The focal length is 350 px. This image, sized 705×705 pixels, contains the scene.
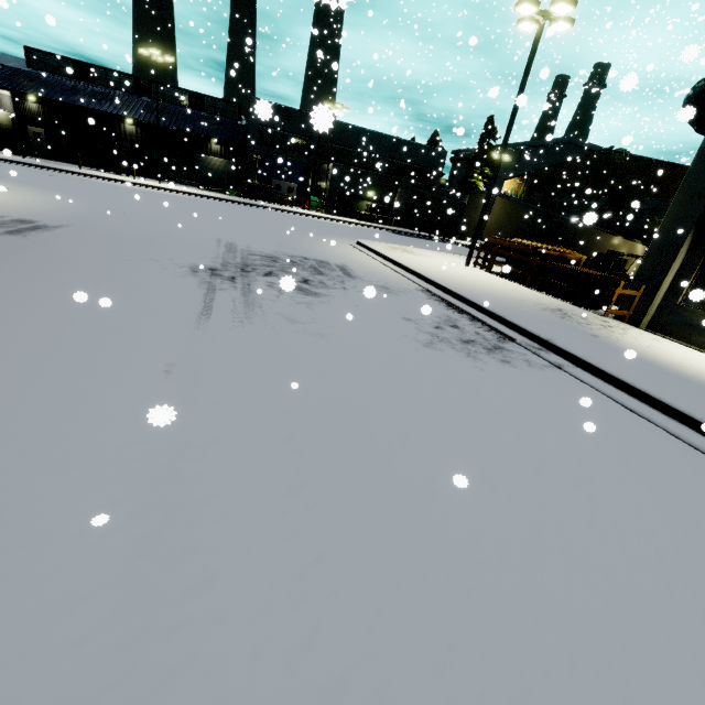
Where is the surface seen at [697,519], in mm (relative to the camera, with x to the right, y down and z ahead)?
(3354, 1621, 3424)

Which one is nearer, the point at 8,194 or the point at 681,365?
the point at 681,365

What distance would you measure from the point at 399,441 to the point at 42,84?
54147mm

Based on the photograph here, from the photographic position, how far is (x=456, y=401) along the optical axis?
4742mm

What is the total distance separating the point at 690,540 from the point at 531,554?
1.71 m

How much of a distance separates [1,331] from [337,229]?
23883mm

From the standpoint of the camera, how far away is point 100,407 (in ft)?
10.9

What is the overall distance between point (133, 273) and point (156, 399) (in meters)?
4.91

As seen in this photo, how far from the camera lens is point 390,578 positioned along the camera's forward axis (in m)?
2.30

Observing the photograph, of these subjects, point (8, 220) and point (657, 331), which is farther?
point (657, 331)

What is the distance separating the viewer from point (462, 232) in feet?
79.0

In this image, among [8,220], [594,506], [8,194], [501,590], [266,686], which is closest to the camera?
[266,686]

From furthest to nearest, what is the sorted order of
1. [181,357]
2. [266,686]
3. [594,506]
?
[181,357]
[594,506]
[266,686]

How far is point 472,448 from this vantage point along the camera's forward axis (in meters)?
3.80

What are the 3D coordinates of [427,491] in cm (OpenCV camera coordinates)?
(66, 122, 309)

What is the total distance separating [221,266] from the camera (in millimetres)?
9281

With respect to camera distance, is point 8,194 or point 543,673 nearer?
point 543,673

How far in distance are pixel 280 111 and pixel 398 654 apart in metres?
47.9

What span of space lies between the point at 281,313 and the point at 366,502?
14.9 feet

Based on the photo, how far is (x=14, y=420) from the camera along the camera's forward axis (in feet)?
9.68

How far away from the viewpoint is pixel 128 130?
42000 mm

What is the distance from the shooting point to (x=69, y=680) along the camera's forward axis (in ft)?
5.21

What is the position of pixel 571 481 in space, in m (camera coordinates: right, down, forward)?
(2.24, 1.33, 3.61)
